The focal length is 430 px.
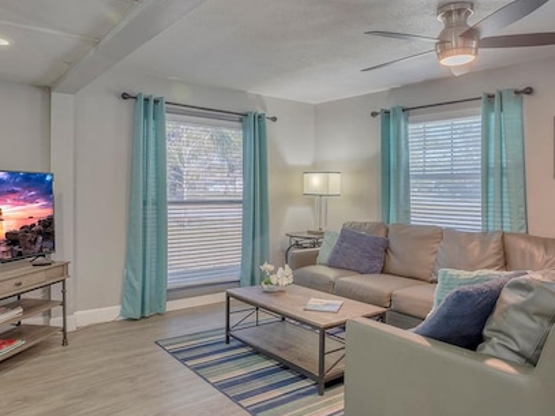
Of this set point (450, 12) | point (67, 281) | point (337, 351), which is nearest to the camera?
point (450, 12)

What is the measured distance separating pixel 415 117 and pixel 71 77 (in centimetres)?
342

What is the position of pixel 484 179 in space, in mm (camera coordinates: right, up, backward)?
(1962, 276, -4100)

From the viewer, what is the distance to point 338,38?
323cm

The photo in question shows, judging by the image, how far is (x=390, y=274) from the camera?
4.27 meters

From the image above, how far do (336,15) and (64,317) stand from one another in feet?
10.5

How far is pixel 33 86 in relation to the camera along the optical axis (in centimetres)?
400

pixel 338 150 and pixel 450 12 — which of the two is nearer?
pixel 450 12

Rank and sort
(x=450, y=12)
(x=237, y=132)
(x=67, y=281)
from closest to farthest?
(x=450, y=12) < (x=67, y=281) < (x=237, y=132)

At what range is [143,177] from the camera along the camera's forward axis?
4.39 metres

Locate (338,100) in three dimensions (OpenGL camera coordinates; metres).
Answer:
(0.79, 1.40, -5.55)

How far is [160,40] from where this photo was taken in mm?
3303

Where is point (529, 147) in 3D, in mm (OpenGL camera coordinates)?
(2249, 539, -3849)

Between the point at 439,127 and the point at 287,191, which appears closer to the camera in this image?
the point at 439,127

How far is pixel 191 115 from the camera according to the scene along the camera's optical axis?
4753mm

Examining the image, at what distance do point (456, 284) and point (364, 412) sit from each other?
795 mm

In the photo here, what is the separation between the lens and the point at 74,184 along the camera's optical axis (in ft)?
13.4

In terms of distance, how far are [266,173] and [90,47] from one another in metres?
2.64

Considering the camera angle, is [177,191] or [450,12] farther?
[177,191]

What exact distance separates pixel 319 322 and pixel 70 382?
1.76 metres

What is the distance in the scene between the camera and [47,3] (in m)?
2.34

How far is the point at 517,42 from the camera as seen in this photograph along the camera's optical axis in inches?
100

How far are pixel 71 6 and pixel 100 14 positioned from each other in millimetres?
159
